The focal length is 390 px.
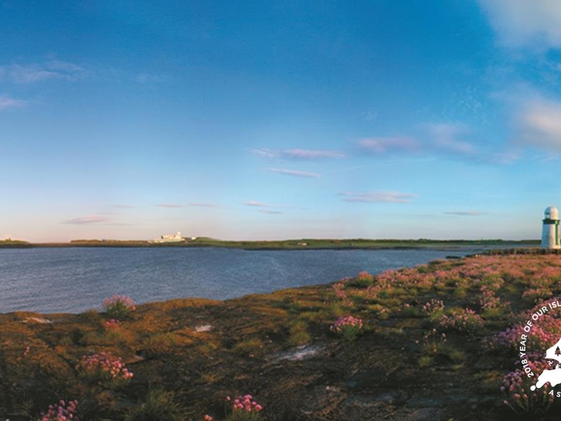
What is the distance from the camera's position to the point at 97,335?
11.8 meters

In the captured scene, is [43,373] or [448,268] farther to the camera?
[448,268]

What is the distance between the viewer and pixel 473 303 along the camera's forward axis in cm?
1652

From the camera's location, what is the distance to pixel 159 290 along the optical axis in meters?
39.6

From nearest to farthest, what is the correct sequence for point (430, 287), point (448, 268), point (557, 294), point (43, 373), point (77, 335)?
point (43, 373) → point (77, 335) → point (557, 294) → point (430, 287) → point (448, 268)

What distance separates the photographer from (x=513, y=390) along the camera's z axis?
268 inches

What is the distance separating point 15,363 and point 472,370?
10529 millimetres

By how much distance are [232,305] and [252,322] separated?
3610mm

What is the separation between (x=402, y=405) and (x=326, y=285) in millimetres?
19524

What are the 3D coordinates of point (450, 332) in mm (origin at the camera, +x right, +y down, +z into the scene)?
(5213, 3776, 11990)

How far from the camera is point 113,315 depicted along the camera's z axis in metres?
15.1

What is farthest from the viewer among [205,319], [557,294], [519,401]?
[557,294]

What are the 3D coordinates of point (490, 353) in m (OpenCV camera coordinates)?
(5.17, 3.54, 9.60)

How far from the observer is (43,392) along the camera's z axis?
813 cm

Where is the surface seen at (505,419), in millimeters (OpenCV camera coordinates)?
(3653, 3400, 6320)

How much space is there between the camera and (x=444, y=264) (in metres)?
38.0

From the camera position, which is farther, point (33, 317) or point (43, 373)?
point (33, 317)

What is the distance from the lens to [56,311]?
28159 mm

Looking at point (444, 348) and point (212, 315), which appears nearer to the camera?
point (444, 348)

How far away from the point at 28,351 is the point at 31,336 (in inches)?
65.6

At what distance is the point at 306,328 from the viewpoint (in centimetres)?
1329

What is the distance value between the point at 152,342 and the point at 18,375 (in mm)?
3420

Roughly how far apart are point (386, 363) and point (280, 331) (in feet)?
14.9
